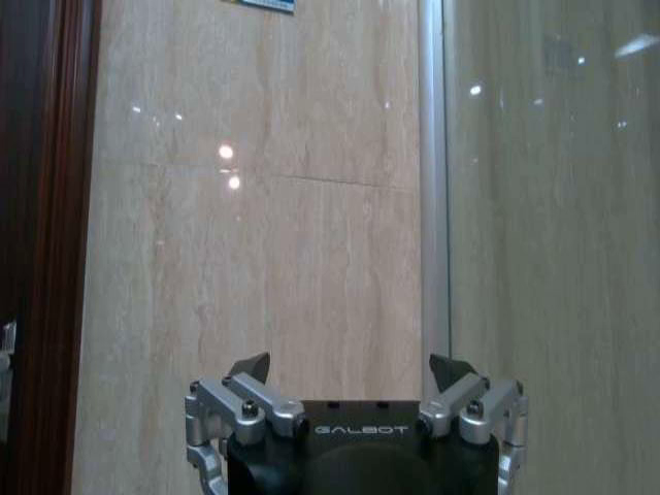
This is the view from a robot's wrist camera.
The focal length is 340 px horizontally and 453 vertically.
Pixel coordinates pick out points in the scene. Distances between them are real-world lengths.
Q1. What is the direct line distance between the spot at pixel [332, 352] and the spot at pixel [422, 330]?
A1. 15.8 centimetres

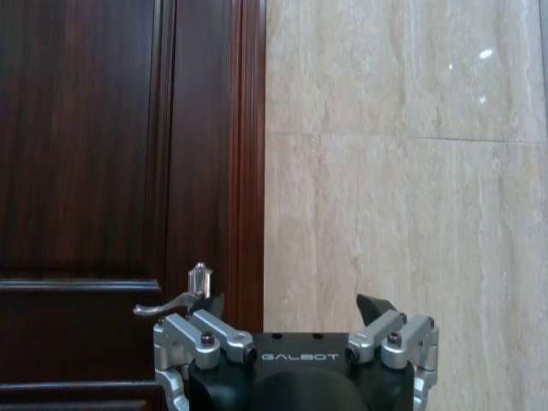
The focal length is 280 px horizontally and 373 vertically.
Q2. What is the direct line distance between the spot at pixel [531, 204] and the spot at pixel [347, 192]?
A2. 32.9 centimetres

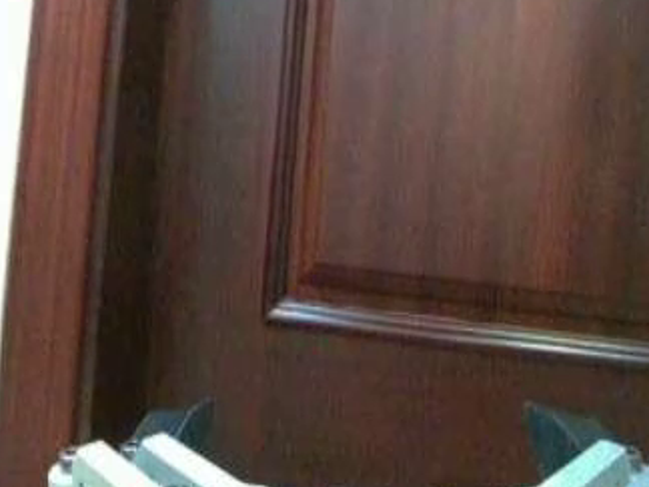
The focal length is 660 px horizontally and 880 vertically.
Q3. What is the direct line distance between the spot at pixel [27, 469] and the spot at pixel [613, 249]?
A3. 52.3 centimetres

